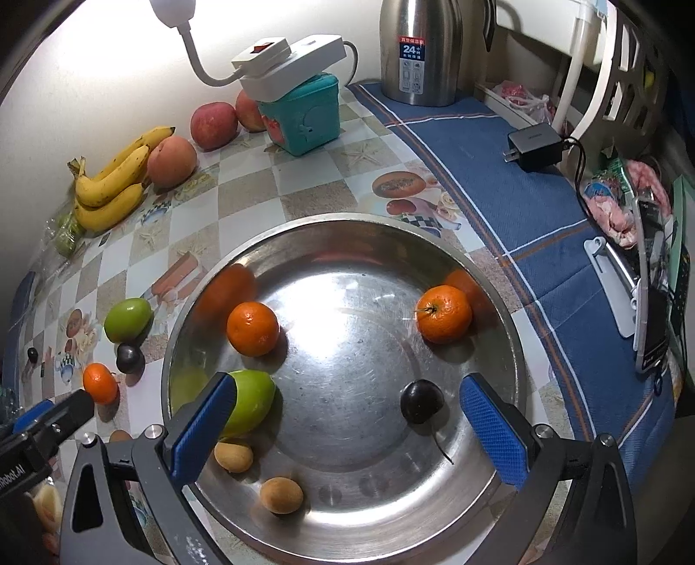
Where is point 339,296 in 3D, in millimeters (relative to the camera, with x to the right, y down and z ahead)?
(-5, -2, 196)

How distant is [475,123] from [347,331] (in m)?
0.351

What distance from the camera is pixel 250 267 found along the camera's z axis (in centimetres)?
19.0

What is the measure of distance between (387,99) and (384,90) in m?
0.030

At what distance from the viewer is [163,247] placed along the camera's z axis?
239mm

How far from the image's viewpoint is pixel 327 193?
24.1 cm

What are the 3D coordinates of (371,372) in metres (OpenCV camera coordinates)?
(0.017, 0.049, 0.173)

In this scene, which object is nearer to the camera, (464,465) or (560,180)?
(464,465)

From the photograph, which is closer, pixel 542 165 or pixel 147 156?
pixel 542 165

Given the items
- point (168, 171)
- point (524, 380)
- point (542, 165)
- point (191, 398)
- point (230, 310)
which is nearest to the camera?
point (524, 380)

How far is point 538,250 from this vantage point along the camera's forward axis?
0.199m

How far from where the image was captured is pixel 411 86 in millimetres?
296

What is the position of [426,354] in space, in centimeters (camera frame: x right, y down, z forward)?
(5.5, 3.8, 17.4)

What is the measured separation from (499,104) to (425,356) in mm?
494

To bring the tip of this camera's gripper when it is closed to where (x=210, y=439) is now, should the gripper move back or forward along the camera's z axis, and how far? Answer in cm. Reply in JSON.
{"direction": "back", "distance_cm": 5.1}

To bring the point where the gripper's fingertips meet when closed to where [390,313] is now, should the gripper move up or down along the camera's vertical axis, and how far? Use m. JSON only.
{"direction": "up", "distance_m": 0.026}

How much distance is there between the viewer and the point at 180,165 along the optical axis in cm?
26.1

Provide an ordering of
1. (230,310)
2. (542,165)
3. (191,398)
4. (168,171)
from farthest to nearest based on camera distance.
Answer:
(168,171) > (542,165) > (230,310) > (191,398)

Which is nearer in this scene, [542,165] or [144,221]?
[542,165]

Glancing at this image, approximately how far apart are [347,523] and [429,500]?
0.055m

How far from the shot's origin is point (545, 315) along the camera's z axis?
0.173 metres

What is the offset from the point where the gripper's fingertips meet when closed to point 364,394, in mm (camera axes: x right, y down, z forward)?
(11, 26, 38)

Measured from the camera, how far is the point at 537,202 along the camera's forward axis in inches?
8.78

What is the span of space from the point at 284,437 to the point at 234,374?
0.055m

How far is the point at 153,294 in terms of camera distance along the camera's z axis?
0.708ft

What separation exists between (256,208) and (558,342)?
299 millimetres

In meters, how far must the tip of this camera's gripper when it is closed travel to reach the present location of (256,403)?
0.063
